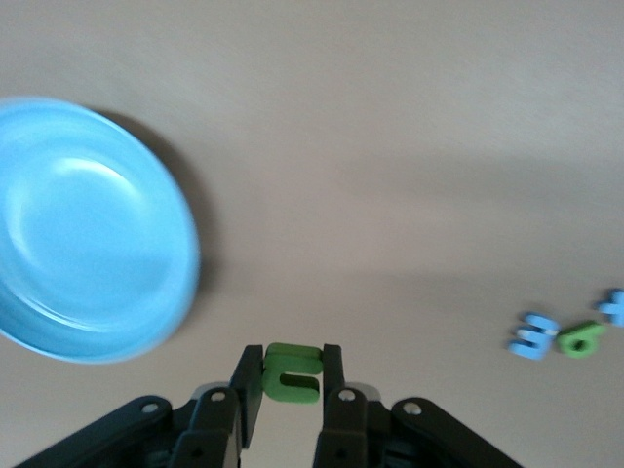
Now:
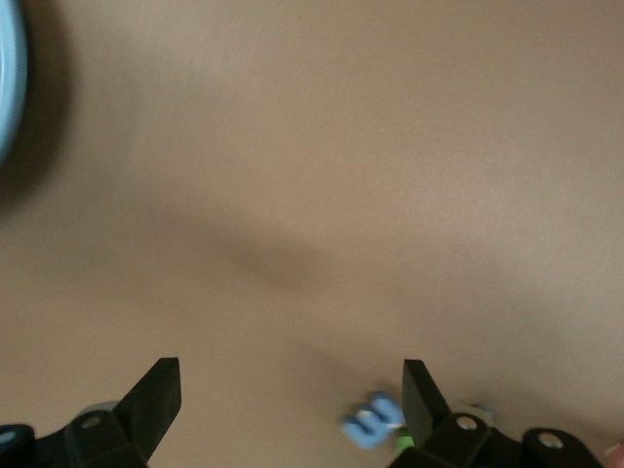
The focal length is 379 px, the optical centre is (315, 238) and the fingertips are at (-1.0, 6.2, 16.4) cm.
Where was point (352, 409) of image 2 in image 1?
[511, 331]
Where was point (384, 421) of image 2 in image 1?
[542, 331]
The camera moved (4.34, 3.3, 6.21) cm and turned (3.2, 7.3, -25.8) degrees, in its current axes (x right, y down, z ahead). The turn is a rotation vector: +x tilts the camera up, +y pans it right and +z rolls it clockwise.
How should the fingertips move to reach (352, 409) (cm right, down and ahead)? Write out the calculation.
Same point in image 1: (511, 331)
Lens distortion: small
Without the rotation = (511, 331) rotated by (-3.2, -7.3, 25.8) degrees = (396, 412)
Parallax in x = 396 - 352 = 44 px
Pixels from centre = 396 - 315 = 81 px
Depth = (focal length · move right - pixels from centre · move ahead) / parallax = (379 · 4.34 - 81 · 6.21) / 44 = (1644.86 - 503.01) / 44 = 1141.85 / 44 = 26.0 cm
Right of the camera = (x - centre x) · depth / focal length = (352 - 315) · 26.0 / 379 = 2.5 cm
Down from the camera = (y - centre y) · depth / focal length = (409 - 238) · 26.0 / 379 = 11.7 cm
Offset = (right, down, depth) - fingertips = (2.5, 11.7, 26.0) - (-1.0, 6.2, 16.4) = (3.5, 5.5, 9.6) cm
If I closed now, would that point be between the fingertips? no
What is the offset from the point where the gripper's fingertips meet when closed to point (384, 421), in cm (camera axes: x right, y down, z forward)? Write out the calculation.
Same point in image 1: (542, 331)
Lens distortion: small
Without the rotation = (542, 331) rotated by (-3.2, -7.3, 25.8) degrees = (422, 424)
Parallax in x = 422 - 384 = 38 px
Pixels from centre = 422 - 315 = 107 px
Depth = (focal length · move right - pixels from centre · move ahead) / parallax = (379 · 4.34 - 107 · 6.21) / 38 = (1644.86 - 664.47) / 38 = 980.39 / 38 = 25.8 cm
Right of the camera ≈ 4.8 cm
Down from the camera ≈ 12.5 cm
Offset = (right, down, depth) - fingertips = (4.8, 12.5, 25.8) - (-1.0, 6.2, 16.4) = (5.8, 6.3, 9.4) cm
If I closed now, would that point be between the fingertips? no
